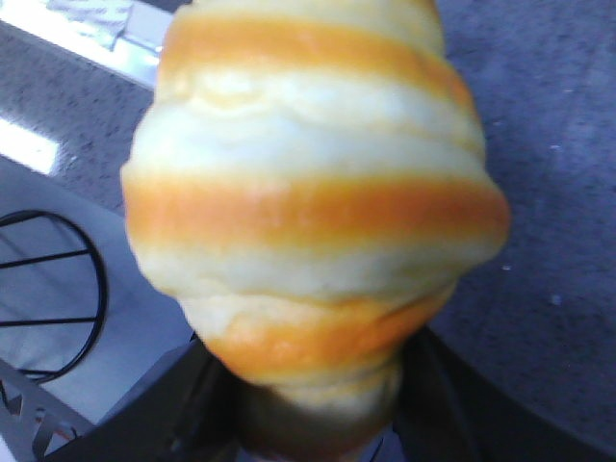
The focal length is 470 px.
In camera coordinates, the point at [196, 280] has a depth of 7.7 centimetres.
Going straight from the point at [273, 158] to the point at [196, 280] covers 2.3 centimetres.
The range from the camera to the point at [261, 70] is 7.6 centimetres.
